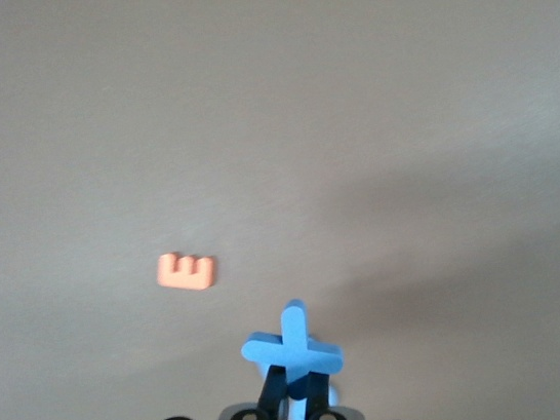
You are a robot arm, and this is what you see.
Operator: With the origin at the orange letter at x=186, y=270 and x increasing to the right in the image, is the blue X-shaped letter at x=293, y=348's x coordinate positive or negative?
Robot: positive
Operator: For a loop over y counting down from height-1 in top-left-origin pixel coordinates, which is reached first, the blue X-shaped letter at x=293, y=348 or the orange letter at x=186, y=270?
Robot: the blue X-shaped letter
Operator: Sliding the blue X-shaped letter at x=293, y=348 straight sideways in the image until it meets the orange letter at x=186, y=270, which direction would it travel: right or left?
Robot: left
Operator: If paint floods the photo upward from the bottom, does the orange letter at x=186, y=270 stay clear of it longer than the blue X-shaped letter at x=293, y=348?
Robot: yes
